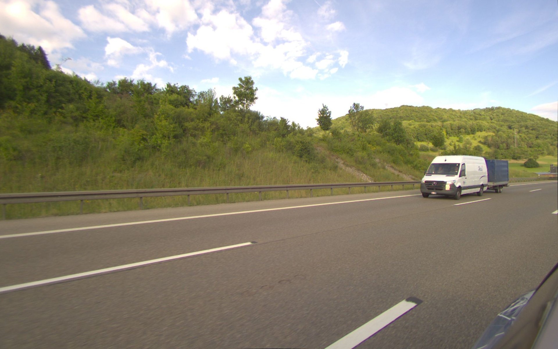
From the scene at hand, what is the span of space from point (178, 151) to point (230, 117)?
1087 cm

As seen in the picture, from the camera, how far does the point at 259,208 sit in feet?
37.1

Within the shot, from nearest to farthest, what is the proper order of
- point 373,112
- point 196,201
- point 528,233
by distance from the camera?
point 528,233
point 196,201
point 373,112

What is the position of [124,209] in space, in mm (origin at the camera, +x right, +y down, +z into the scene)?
(-6051, 1465, 11571)

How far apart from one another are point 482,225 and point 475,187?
11.7 m

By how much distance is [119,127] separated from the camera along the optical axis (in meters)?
21.0

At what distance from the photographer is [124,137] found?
60.8 ft

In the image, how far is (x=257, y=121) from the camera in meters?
33.3

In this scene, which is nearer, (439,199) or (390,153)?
(439,199)

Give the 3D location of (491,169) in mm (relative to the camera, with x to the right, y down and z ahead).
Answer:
(16167, -147, 21558)

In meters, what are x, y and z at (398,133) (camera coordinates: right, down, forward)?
(22.29, -6.65, 52.39)

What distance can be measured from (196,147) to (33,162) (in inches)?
337

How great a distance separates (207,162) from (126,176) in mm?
5885

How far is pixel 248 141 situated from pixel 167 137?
286 inches

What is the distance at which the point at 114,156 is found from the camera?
1749cm

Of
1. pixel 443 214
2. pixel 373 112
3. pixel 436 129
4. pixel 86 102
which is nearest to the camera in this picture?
pixel 443 214

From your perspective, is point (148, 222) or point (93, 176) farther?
point (93, 176)

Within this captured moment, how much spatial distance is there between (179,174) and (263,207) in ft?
27.2

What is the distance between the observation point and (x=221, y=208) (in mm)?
11272

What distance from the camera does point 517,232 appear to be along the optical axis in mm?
7106

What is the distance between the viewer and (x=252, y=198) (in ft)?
52.0

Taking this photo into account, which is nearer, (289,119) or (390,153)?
(289,119)

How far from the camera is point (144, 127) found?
2039 centimetres
